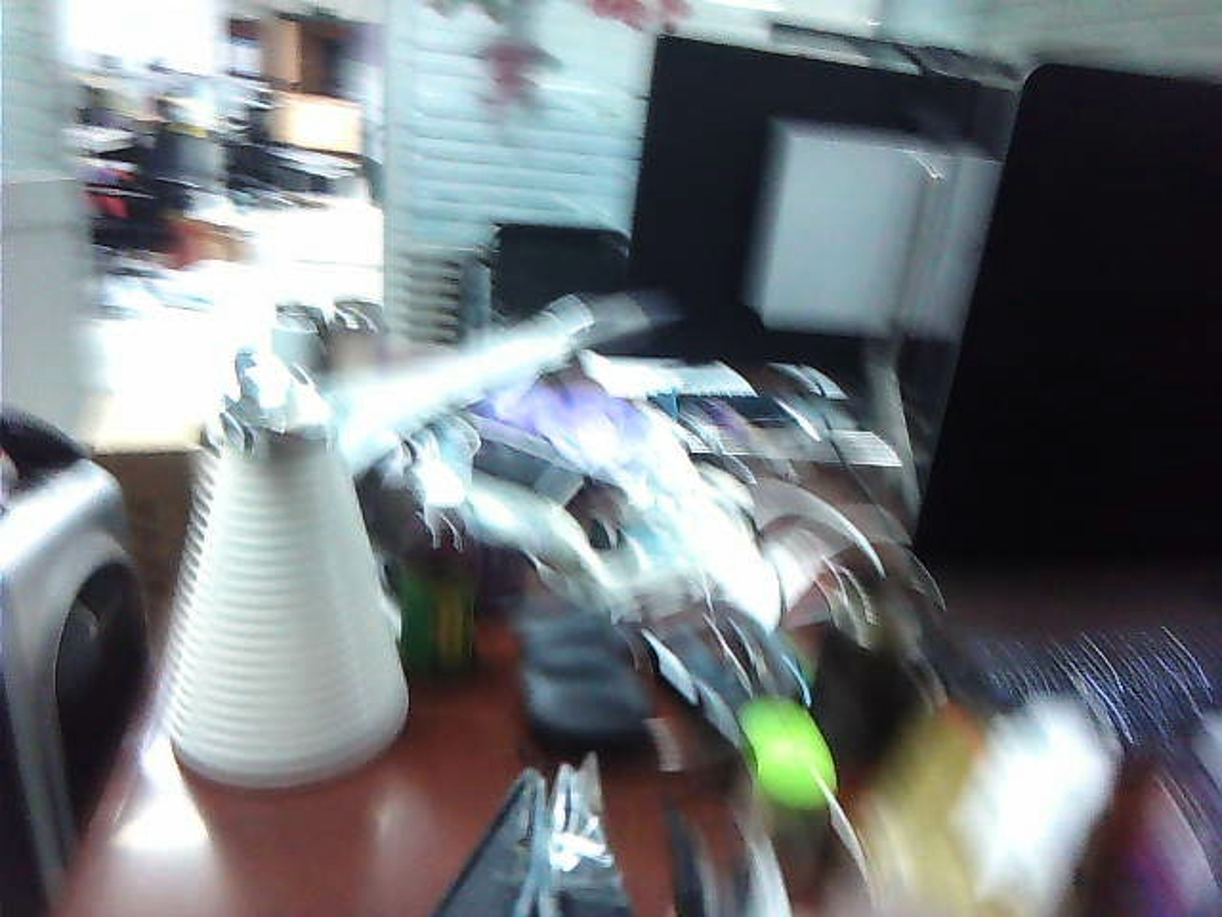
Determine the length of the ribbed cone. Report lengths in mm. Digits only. 232
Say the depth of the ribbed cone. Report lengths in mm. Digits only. 588
